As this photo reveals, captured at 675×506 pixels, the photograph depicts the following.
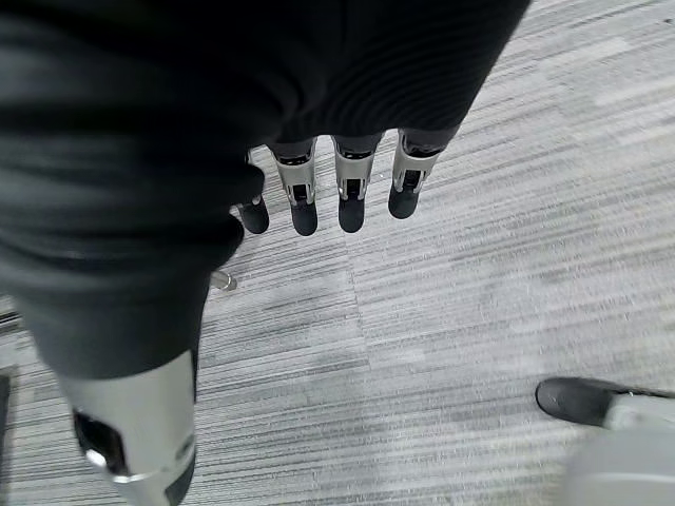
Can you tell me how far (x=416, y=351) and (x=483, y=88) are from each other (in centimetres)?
51.8

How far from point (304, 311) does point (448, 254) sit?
0.291 metres

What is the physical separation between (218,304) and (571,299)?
0.648m

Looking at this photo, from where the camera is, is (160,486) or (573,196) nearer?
(160,486)

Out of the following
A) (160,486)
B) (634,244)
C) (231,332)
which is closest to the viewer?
(160,486)

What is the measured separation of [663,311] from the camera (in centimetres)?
48.9

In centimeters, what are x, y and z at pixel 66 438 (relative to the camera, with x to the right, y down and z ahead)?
(-57.5, 38.1, 75.1)

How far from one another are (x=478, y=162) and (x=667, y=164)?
0.924ft

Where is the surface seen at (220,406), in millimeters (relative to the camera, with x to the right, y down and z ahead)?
(-204, 277, 676)

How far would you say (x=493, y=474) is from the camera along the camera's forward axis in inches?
20.49

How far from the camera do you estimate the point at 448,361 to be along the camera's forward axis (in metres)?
0.564

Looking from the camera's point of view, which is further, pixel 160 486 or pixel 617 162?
pixel 617 162

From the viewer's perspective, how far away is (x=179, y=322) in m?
0.060

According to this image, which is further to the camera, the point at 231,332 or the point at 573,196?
the point at 231,332

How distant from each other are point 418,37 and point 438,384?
58.1 centimetres

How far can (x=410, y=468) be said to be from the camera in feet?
1.818

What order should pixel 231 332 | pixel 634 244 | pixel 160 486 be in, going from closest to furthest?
pixel 160 486
pixel 634 244
pixel 231 332

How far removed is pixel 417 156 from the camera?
154 mm

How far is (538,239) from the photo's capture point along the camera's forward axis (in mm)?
557

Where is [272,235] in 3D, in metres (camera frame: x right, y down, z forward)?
(-0.105, -0.073, 0.714)

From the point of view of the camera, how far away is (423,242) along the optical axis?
612 millimetres

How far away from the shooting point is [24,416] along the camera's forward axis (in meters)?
0.785

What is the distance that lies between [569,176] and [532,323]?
0.258 m
